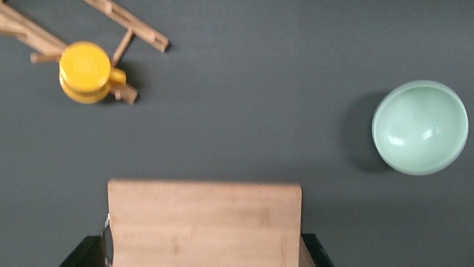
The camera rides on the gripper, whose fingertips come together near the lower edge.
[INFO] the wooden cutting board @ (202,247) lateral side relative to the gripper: left
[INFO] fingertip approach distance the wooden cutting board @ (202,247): 406 millimeters
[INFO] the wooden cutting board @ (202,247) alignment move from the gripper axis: left by 27 millimeters; down by 180 millimeters
